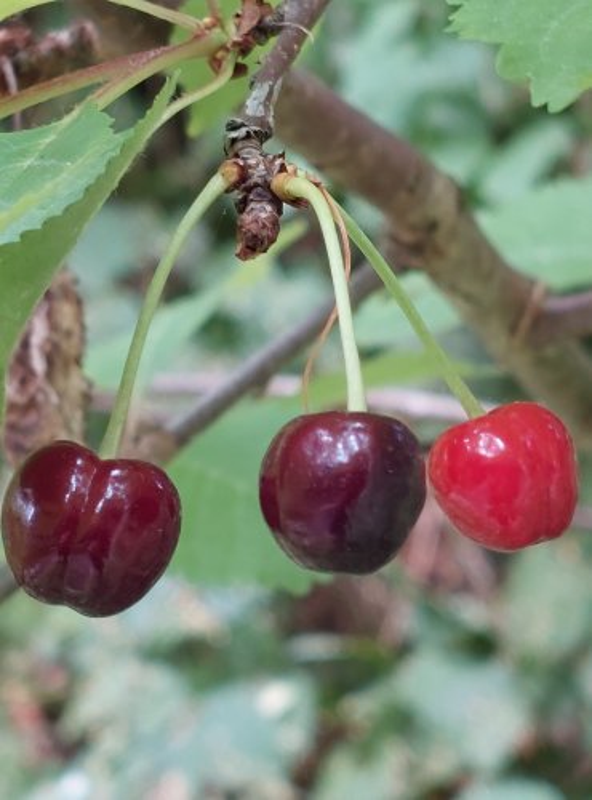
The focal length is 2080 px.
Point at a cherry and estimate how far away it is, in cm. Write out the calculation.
Location: (343, 490)
Edges: (276, 536), (415, 439)
Size in the image = sqrt((415 - 276)^2 + (536 - 439)^2) = 169 px
Physical size ≈ 2.1 cm
Depth = focal length * physical size / size in the image = 2080 * 2.1 / 169 = 25.8 cm
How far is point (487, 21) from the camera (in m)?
0.286
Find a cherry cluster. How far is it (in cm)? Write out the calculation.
Location: (384, 485)
Edges: (260, 498), (576, 469)
Size in the image = sqrt((576 - 260)^2 + (498 - 469)^2) = 317 px
Physical size ≈ 3.9 cm
Depth = focal length * physical size / size in the image = 2080 * 3.9 / 317 = 25.6 cm
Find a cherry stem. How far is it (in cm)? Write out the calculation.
Location: (151, 311)
Edges: (100, 452), (218, 173)
Size in the image = sqrt((218 - 100)^2 + (452 - 173)^2) = 303 px
Physical size ≈ 3.8 cm
Depth = focal length * physical size / size in the image = 2080 * 3.8 / 303 = 26.1 cm
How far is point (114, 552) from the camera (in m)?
0.258
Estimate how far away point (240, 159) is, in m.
0.255
